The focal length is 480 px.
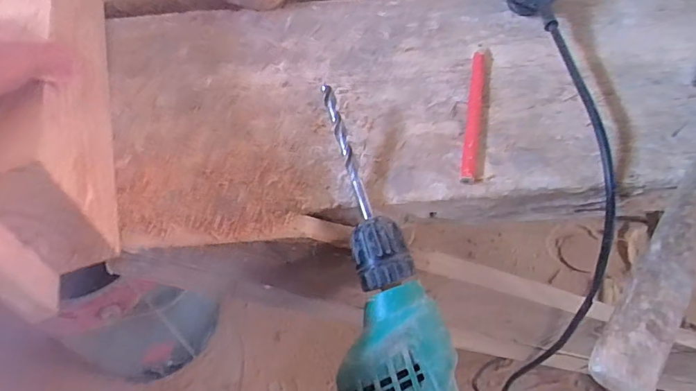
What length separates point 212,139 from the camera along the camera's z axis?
0.411 metres

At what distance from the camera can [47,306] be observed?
305 millimetres

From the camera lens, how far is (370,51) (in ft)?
1.559

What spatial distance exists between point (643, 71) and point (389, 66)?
8.85 inches

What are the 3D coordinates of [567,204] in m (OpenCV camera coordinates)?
(0.169, 0.007, 0.369)

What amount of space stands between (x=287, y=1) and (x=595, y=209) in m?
0.397

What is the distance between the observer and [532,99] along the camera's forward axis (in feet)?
1.364

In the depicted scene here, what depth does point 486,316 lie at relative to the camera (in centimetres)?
46.0

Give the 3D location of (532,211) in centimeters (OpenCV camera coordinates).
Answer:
(14.4, 1.3, 37.4)

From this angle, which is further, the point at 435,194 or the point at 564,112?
the point at 564,112

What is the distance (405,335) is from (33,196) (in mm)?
238

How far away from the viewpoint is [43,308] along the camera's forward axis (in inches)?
11.89

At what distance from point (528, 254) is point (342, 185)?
32.92 inches

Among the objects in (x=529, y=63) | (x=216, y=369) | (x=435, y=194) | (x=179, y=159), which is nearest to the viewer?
(x=435, y=194)

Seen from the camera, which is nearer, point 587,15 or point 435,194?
point 435,194

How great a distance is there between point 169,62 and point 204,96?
75 millimetres

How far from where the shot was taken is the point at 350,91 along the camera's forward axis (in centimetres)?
43.8

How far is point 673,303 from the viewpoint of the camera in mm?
282

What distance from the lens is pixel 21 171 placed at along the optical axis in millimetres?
264

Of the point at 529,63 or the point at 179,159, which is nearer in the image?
the point at 179,159

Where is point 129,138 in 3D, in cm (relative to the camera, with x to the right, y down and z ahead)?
(-19.0, -5.0, 41.9)

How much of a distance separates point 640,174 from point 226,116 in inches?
13.30

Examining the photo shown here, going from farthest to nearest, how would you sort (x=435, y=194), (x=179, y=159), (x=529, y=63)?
1. (x=529, y=63)
2. (x=179, y=159)
3. (x=435, y=194)
